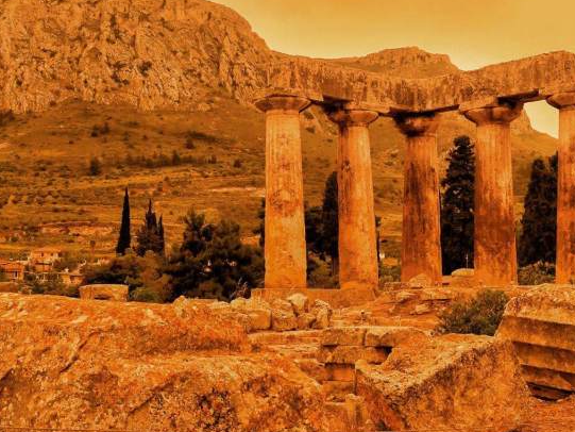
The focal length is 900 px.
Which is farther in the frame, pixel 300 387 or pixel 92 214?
pixel 92 214

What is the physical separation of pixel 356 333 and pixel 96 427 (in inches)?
282

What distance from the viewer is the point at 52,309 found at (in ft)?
19.2

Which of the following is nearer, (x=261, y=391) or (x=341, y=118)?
(x=261, y=391)

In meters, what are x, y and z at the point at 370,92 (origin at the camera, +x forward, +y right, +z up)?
(22.31, 2.07, 3.07)

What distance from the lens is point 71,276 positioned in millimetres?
39869

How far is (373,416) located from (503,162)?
14.7 metres

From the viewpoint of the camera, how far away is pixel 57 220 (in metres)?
69.0

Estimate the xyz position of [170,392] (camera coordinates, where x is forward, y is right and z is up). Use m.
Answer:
(5.15, -0.67, -1.01)

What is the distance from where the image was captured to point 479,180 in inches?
866

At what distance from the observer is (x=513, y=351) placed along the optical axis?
8156mm

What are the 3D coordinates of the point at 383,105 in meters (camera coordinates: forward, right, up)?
(22.37, 2.39, 2.74)

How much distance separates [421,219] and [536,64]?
508 cm

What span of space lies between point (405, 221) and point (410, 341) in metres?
12.6

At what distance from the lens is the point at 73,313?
5714 mm

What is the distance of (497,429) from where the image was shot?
774 cm

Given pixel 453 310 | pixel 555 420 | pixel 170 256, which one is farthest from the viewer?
pixel 170 256

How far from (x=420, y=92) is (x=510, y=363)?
1590 cm

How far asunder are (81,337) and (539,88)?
55.9ft

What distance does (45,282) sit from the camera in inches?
1352

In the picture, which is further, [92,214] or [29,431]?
[92,214]

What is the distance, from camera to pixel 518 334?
32.7 feet

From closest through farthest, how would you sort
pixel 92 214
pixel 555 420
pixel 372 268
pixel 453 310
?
pixel 555 420 < pixel 453 310 < pixel 372 268 < pixel 92 214
